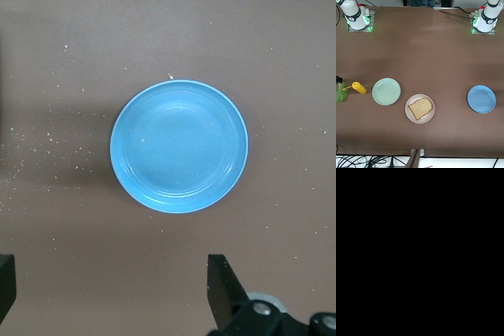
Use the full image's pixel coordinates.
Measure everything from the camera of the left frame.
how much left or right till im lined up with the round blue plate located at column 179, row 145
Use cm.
7.9 right
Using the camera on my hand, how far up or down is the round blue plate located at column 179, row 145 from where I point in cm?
2.2 up
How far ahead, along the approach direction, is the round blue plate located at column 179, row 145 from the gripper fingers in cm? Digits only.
32.5
